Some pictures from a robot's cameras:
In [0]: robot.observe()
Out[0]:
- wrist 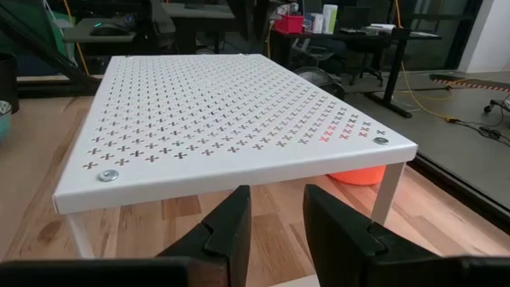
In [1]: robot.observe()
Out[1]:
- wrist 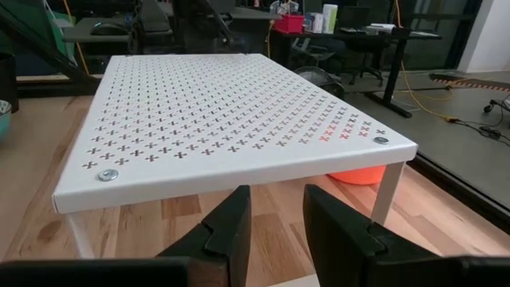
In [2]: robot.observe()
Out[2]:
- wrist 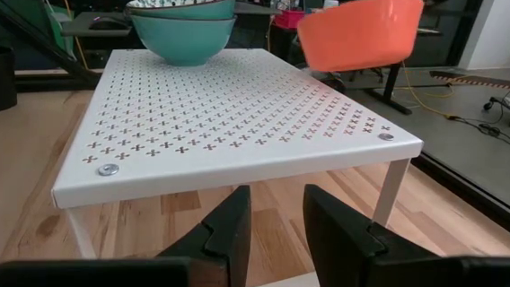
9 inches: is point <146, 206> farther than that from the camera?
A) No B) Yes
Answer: B
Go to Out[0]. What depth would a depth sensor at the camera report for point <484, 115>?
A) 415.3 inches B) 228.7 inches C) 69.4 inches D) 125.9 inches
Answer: D
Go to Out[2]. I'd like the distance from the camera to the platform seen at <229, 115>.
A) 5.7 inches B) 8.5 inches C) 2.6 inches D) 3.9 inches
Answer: B
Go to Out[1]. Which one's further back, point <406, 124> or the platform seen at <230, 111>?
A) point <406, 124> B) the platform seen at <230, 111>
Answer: A
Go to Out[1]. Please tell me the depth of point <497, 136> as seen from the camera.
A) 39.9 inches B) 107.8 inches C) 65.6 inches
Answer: B
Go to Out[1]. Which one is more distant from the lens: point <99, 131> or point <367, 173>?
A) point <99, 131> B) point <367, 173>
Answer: B
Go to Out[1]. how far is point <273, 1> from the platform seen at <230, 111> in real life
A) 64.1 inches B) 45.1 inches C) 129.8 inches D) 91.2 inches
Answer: C
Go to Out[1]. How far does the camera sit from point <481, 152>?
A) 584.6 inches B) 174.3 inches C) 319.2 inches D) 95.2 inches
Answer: D
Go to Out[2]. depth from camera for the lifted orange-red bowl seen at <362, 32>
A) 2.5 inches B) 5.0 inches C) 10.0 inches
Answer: C
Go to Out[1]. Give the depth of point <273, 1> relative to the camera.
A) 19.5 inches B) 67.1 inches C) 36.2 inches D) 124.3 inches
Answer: D
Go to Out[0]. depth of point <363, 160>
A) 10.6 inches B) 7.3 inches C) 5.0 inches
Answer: B
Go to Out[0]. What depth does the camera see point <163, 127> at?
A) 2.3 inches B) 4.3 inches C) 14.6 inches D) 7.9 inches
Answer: D
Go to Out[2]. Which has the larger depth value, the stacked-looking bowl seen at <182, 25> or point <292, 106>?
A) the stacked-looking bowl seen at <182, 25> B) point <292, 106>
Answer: A
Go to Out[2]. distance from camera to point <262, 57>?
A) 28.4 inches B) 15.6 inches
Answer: B
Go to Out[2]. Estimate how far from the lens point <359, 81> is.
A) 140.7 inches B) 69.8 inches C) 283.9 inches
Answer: A
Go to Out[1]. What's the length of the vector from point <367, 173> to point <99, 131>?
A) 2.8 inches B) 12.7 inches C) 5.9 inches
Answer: B
